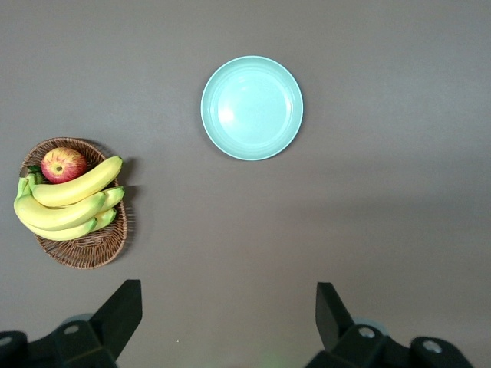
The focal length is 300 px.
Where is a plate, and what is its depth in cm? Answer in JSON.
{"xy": [251, 100], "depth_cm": 59.3}
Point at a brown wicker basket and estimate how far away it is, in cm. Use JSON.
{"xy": [93, 251], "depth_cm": 64.9}
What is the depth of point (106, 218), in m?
0.595
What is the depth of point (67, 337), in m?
0.100
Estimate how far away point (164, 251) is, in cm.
65.7
